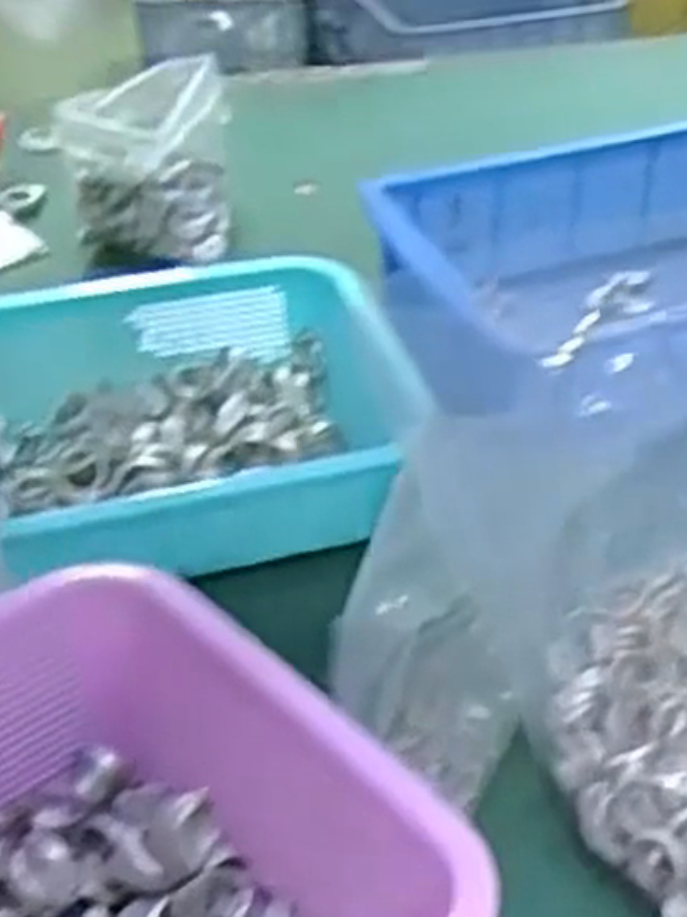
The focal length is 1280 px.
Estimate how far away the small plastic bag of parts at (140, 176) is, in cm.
80.0
